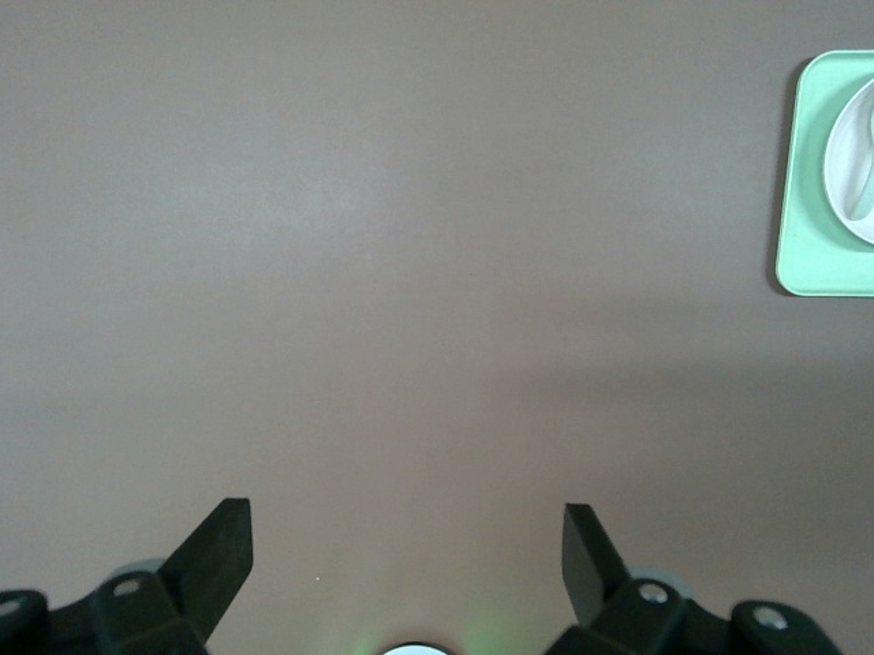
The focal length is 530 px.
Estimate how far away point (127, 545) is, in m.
0.696
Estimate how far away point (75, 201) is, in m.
0.628
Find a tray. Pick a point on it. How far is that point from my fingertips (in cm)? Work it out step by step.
Where the fingertips would meet: at (408, 533), depth ≈ 16.4 cm
Tray: at (820, 266), depth ≈ 61.2 cm
Ahead = object depth - fingertip depth = 61.2 - 16.4 = 44.8 cm
Right of the fingertips ≈ 45.2 cm
Down from the fingertips ≈ -14.0 cm
Distance = sqrt(ahead^2 + right^2 + down^2) = sqrt(44.8^2 + 45.2^2 + (-14.0)^2) = 65.2 cm
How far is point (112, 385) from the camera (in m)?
0.663
